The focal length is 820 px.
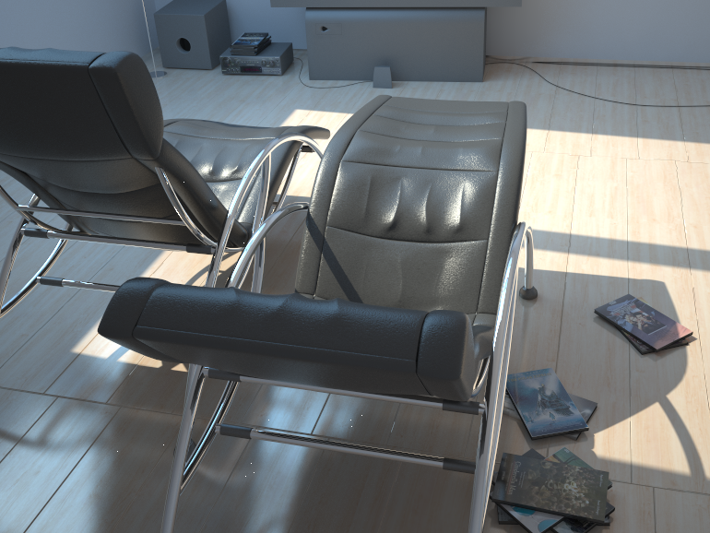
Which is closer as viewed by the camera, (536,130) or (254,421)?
(254,421)

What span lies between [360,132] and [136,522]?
1.52m

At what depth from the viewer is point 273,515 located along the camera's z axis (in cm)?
240

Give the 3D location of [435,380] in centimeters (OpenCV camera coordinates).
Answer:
(15, 21, 149)

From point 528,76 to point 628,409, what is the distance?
11.1 feet

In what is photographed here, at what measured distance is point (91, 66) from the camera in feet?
6.80

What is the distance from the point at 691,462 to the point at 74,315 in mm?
2363

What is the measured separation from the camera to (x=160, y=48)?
6.06m

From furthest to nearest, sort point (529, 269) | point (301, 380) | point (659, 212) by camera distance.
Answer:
1. point (659, 212)
2. point (529, 269)
3. point (301, 380)

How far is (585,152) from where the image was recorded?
14.6 ft

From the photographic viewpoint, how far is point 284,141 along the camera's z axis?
10.4 feet

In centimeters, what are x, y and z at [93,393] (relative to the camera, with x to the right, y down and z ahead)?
(-92, 45, 292)

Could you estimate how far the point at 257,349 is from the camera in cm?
157

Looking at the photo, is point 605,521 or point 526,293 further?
point 526,293

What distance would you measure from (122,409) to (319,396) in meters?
0.68

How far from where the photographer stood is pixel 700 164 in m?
4.24

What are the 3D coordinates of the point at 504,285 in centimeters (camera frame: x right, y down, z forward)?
(40, 5, 217)

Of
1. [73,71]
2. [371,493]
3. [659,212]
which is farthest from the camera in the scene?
[659,212]

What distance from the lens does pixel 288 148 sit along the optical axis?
3354 mm

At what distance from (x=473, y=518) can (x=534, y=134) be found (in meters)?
3.21

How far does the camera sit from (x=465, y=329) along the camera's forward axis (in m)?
1.53

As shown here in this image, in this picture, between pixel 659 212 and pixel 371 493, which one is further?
pixel 659 212

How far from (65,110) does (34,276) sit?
1.01 meters
